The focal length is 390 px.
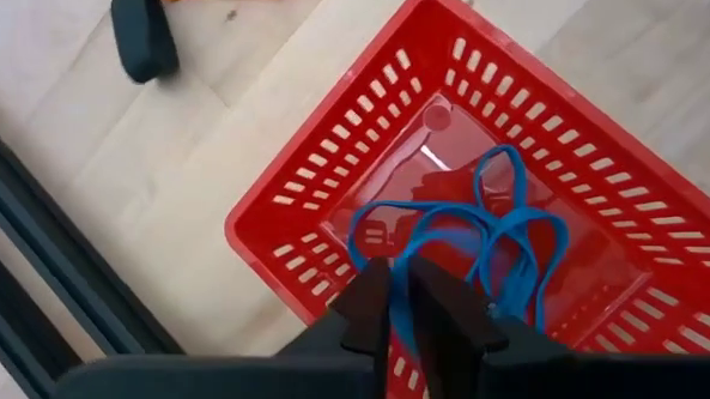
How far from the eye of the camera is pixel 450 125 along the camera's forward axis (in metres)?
0.177

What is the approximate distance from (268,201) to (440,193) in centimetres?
7.8

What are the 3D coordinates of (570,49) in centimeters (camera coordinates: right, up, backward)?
(9.4, 6.5, -16.8)

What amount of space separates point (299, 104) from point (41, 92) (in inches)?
6.33

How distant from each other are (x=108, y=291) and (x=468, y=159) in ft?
0.648

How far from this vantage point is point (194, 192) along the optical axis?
208 millimetres

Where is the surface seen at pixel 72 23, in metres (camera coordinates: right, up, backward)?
(-0.161, 0.100, -0.223)

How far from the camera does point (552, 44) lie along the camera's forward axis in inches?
6.69

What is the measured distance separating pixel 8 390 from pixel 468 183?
0.299 metres

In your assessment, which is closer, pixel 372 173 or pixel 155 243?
pixel 372 173

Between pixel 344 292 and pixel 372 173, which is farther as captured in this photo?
pixel 372 173

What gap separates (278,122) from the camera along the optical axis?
7.77 inches

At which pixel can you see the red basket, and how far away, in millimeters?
(332, 181), 174 millimeters

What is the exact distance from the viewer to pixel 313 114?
0.134 m

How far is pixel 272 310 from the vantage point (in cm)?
20.0

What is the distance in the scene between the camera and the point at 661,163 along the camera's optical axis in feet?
0.365

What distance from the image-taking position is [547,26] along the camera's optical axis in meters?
0.170

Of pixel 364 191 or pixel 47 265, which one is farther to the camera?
pixel 47 265
